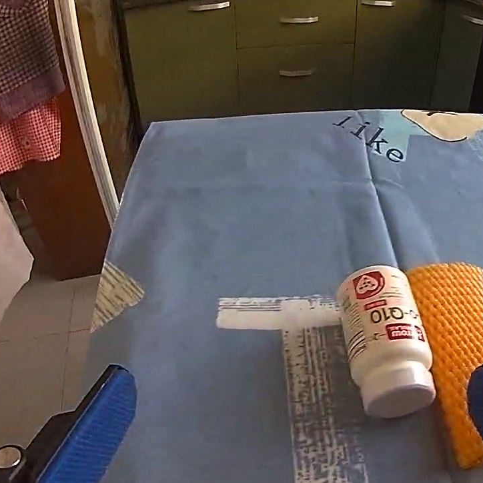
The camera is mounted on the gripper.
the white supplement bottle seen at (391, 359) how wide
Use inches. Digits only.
1.7
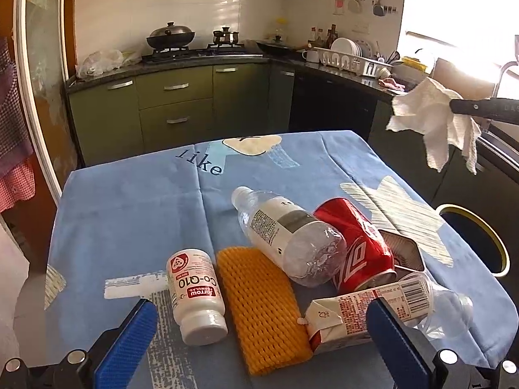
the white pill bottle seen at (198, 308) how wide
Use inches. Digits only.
1.7
